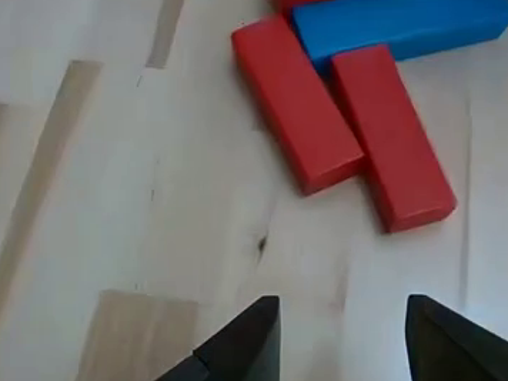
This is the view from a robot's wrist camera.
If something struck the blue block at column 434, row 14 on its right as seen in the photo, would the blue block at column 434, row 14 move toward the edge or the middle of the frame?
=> the middle
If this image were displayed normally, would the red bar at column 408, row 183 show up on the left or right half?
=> right
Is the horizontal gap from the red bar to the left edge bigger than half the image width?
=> yes
